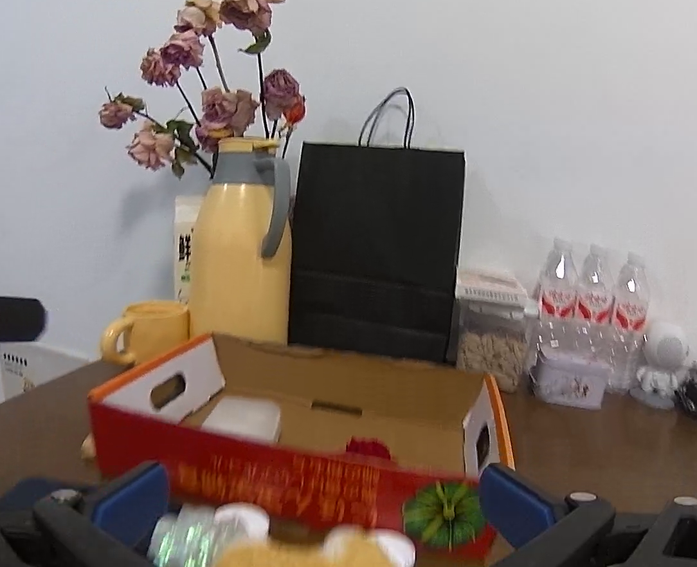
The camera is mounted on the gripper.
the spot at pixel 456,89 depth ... 0.74m
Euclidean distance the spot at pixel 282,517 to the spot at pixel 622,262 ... 0.66m
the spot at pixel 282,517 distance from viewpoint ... 0.31m
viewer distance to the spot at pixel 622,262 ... 0.69m
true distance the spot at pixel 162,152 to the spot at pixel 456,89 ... 0.48m
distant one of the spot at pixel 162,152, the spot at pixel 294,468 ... The spot at pixel 162,152
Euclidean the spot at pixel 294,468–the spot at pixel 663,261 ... 0.70m
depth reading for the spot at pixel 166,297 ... 0.95m
